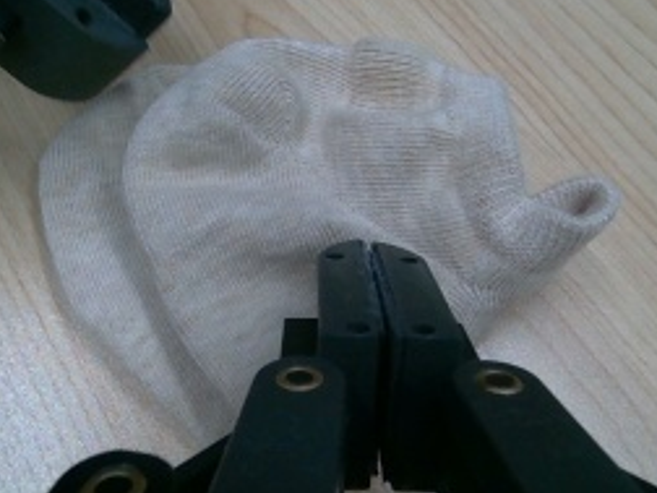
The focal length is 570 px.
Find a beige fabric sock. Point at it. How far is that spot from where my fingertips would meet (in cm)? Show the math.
Where the fingertips would meet: pixel (364, 304), depth ≈ 11.2 cm
Beige fabric sock: pixel (280, 149), depth ≈ 10.0 cm
Ahead = object depth - fingertip depth = 10.0 - 11.2 = -1.2 cm
Right of the fingertips ≈ -1.6 cm
Down from the fingertips ≈ -2.8 cm
Distance = sqrt(ahead^2 + right^2 + down^2) = sqrt((-1.2)^2 + (-1.6)^2 + (-2.8)^2) = 3.4 cm
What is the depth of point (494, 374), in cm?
6.8
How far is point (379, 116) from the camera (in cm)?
10.2
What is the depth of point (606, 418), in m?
0.112
